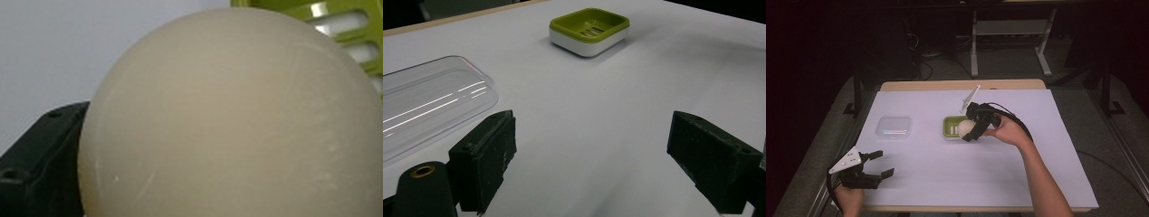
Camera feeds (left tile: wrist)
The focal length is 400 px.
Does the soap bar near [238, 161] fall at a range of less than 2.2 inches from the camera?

Nope

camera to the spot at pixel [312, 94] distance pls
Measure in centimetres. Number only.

7.4

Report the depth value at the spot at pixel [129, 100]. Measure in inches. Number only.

3.0

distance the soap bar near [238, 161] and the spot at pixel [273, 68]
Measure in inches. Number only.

0.7

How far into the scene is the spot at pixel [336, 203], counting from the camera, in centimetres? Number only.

7.3

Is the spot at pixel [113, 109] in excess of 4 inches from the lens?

Nope

